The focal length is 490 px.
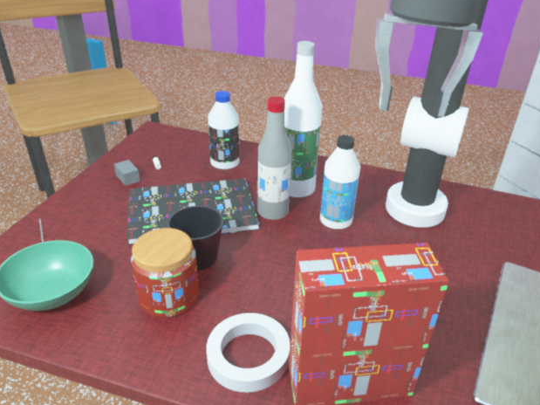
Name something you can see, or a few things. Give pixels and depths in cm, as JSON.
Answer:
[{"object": "book", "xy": [171, 198], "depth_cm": 96.9}, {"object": "jar", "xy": [165, 271], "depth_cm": 69.3}, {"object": "block", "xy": [126, 172], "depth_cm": 101.3}, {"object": "bottle", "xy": [223, 133], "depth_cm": 103.3}]

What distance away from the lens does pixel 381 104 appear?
0.51m

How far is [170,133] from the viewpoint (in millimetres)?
1207

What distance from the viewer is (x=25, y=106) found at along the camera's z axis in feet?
5.50

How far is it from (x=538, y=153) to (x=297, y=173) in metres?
1.25

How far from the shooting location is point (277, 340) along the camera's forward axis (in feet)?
2.23

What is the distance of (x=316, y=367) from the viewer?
1.894ft

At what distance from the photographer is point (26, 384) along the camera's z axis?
1362 mm

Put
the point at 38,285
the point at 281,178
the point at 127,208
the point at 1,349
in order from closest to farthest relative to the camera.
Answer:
the point at 1,349 → the point at 38,285 → the point at 281,178 → the point at 127,208

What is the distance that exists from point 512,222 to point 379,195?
0.27 meters

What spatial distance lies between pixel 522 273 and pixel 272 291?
426 mm

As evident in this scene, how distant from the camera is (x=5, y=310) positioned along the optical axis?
75.4cm

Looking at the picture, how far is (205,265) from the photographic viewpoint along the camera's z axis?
2.698ft

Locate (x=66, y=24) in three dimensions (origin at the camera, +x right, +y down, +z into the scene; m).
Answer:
(-0.739, -0.652, 1.857)

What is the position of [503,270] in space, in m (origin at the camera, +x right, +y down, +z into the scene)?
(0.401, 0.116, 0.817)

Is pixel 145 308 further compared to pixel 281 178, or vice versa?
pixel 281 178

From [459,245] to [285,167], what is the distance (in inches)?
13.83

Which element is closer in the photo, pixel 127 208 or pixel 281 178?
pixel 281 178
